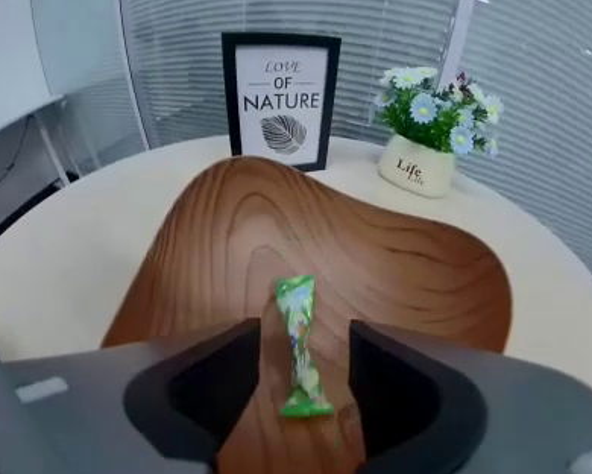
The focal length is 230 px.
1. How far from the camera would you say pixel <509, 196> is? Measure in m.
0.50 m.
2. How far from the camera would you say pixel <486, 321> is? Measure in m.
0.11 m.
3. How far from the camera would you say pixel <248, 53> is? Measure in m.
0.22 m.
